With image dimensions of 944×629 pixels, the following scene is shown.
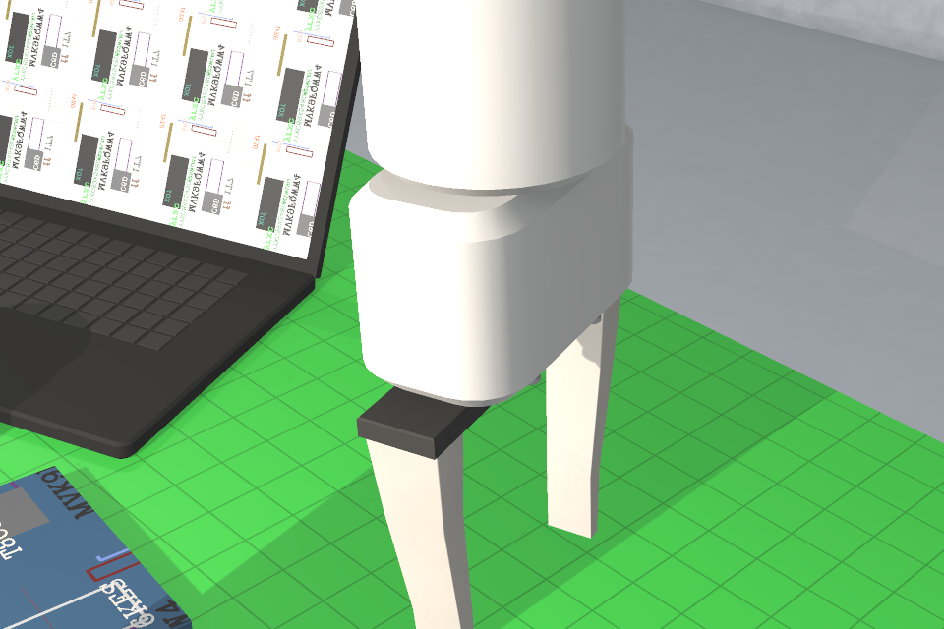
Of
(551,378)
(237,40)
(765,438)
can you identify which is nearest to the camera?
(551,378)

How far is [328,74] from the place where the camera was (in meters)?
1.026

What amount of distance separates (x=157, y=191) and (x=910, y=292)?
5.554 ft

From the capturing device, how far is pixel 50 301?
3.253ft

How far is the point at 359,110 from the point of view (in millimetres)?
3040

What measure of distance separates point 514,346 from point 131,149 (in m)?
0.789

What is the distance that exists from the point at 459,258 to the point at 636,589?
1.596ft

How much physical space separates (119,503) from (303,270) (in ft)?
0.865

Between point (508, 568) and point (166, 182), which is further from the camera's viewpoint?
point (166, 182)

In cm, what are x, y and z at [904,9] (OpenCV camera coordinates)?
(99.9, -70.6, 343.8)

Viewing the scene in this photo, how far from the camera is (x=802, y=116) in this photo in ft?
10.207

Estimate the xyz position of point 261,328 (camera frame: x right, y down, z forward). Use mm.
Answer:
(-139, 9, 979)

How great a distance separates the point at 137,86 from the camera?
107.8 centimetres

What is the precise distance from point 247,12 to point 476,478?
1.285ft

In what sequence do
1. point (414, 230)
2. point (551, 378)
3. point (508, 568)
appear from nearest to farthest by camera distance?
point (414, 230)
point (551, 378)
point (508, 568)

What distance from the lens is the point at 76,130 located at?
1.098 m

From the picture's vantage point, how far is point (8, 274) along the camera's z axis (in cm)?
101.9

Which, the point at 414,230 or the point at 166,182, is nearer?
the point at 414,230

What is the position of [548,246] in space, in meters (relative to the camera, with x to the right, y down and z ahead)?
(0.018, -0.016, 0.349)

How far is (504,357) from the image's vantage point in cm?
34.8

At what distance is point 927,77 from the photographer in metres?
3.340

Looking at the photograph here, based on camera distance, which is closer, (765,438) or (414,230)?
(414,230)

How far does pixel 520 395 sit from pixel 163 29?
15.03 inches
